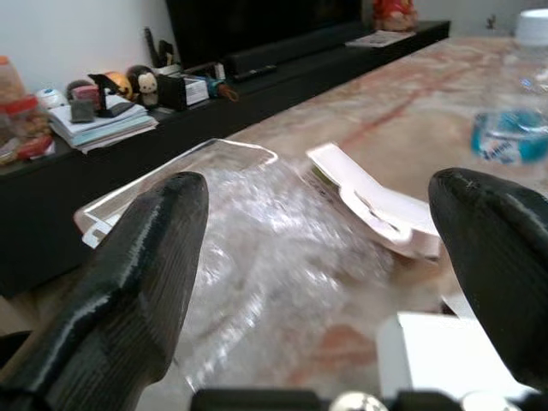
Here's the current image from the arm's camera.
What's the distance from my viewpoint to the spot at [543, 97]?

21.9 cm

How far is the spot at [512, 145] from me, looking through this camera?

23.3 cm

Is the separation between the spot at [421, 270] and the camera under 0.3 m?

Yes

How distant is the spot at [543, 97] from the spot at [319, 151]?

14.6 cm

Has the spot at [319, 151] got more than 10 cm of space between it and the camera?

Yes

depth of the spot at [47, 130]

101.8 cm

